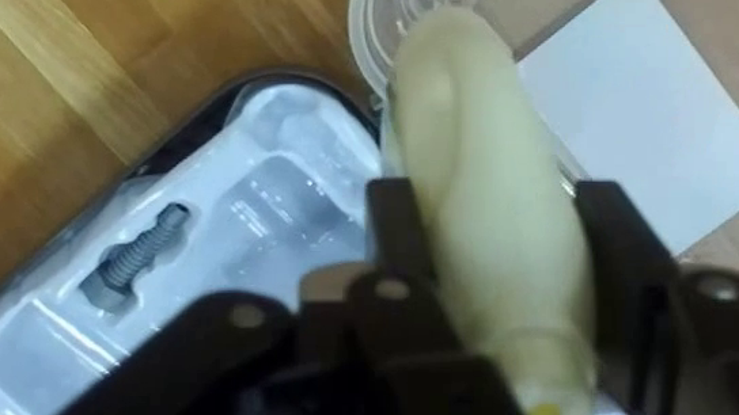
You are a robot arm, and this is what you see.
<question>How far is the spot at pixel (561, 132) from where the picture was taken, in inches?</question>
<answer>16.5 in</answer>
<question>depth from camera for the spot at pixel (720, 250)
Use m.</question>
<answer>0.455 m</answer>
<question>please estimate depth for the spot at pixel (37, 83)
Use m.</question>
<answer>0.390 m</answer>
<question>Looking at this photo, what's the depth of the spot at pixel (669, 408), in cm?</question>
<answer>13.2 cm</answer>
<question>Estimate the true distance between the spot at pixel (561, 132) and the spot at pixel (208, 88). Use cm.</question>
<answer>14.7 cm</answer>
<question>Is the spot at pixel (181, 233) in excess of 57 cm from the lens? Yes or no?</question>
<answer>no</answer>
